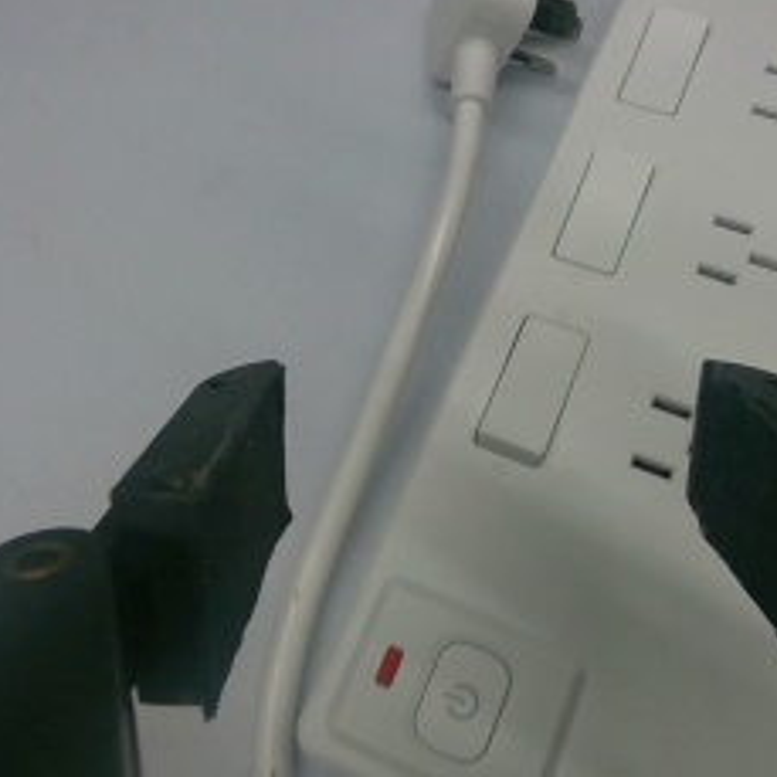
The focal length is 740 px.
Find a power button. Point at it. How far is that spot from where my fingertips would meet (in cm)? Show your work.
Where the fingertips would meet: at (481, 411), depth ~ 11.2 cm
Power button: at (466, 693), depth ~ 12.7 cm
Forward = object depth - fingertip depth = 12.7 - 11.2 = 1.5 cm
Right of the fingertips ~ -0.1 cm
Down from the fingertips ~ 5.0 cm
Straight-line distance = sqrt(forward**2 + right**2 + down**2) = sqrt(1.5**2 + (-0.1)**2 + 5.0**2) = 5.2 cm
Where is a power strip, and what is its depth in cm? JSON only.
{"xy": [561, 649], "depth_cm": 12.9}
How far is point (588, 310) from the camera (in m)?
0.15
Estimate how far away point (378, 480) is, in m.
0.17
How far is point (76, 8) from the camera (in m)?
0.23
